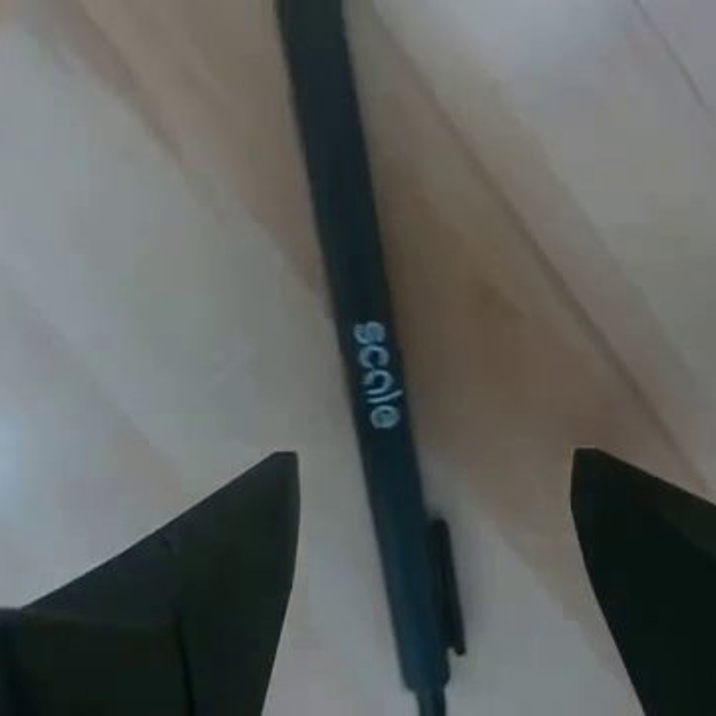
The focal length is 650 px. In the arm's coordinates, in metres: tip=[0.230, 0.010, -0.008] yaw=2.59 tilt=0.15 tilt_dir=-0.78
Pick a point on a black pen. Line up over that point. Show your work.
Black pen: at (368, 378)
Where the gripper would land: (438, 454)
Offset right in the image ≈ -0.012 m
Offset up in the image ≈ 0.016 m
Image right, in the arm's axes = (cos(yaw), sin(yaw)) = (cos(2.59), sin(2.59)) = (-0.852, 0.524)
Image up, in the arm's axes = (-sin(yaw), cos(yaw)) = (-0.524, -0.852)
Move = offset right × image right + offset up × image up = -0.012 × (-0.852, 0.524) + 0.016 × (-0.524, -0.852) = (0.002, -0.020) m
Target = tip + move = (0.230, 0.010) + (0.002, -0.020) = (0.232, -0.010) m
Length of the move = √(0.002² + (-0.020)²) = 0.02010 m
Already lined up (within 0.02 m)? 0.02010 ≥ 0.02, so no
